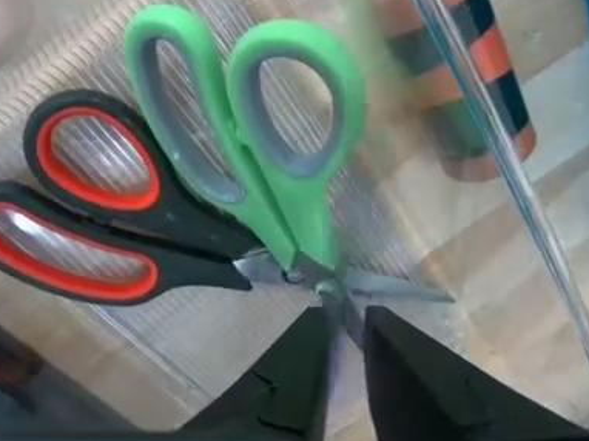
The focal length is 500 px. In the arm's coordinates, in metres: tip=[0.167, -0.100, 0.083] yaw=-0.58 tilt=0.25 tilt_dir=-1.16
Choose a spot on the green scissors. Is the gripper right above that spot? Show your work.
Green scissors: pixel (275, 199)
Spot straight below the gripper: (291, 206)
Offset right in the image ≈ -0.004 m
Offset up in the image ≈ 0.001 m
Image right, in the arm's axes = (cos(yaw), sin(yaw)) = (cos(-0.58), sin(-0.58)) = (0.836, -0.548)
Image up, in the arm's axes = (-sin(yaw), cos(yaw)) = (0.548, 0.836)
Move = offset right · image right + offset up · image up = -0.004 · (0.836, -0.548) + 0.001 · (0.548, 0.836) = (-0.003, 0.003) m
New position = tip + move = (0.167, -0.100) + (-0.003, 0.003) = (0.164, -0.097) m
Length of the move = √((-0.003)² + 0.003²) = 0.004 m
Lined up (within 0.02 m)? 0.004 < 0.02, so yes
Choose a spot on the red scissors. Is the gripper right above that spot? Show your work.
Red scissors: pixel (137, 242)
Spot straight below the gripper: (291, 206)
Offset right in the image ≈ -0.053 m
Offset up in the image ≈ -0.017 m
Image right, in the arm's axes = (cos(yaw), sin(yaw)) = (cos(-0.58), sin(-0.58)) = (0.836, -0.548)
Image up, in the arm's axes = (-sin(yaw), cos(yaw)) = (0.548, 0.836)
Move = offset right · image right + offset up · image up = -0.053 · (0.836, -0.548) + (-0.017) · (0.548, 0.836) = (-0.054, 0.015) m
New position = tip + move = (0.167, -0.100) + (-0.054, 0.015) = (0.113, -0.085) m
Length of the move = √((-0.054)² + 0.015²) = 0.056 m
Lined up (within 0.02 m)? 0.056 ≥ 0.02, so no
